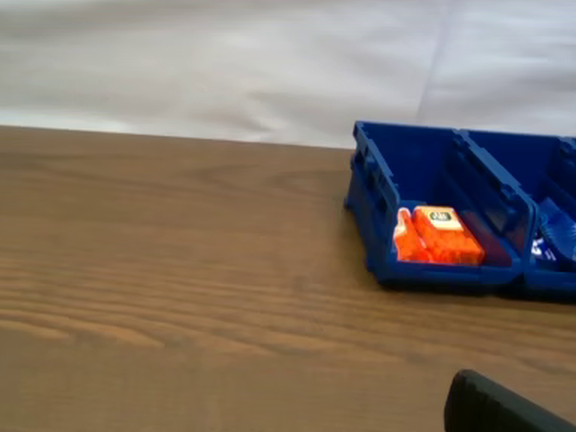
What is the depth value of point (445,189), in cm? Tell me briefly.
From the viewpoint of this photo, point (445,189) is 49.4 cm away.
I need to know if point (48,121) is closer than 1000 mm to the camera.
Yes
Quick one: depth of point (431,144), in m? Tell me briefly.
From the lens, point (431,144) is about 0.491 m away.
